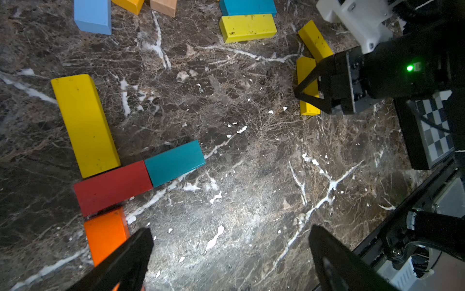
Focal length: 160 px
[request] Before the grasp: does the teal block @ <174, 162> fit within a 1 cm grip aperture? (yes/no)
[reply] no
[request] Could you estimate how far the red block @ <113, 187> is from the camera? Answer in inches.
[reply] about 6.1 in
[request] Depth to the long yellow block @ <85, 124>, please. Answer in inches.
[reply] about 6.1 in
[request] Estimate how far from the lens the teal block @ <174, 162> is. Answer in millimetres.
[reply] about 179 mm
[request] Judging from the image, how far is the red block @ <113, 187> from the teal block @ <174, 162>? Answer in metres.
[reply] about 0.060 m
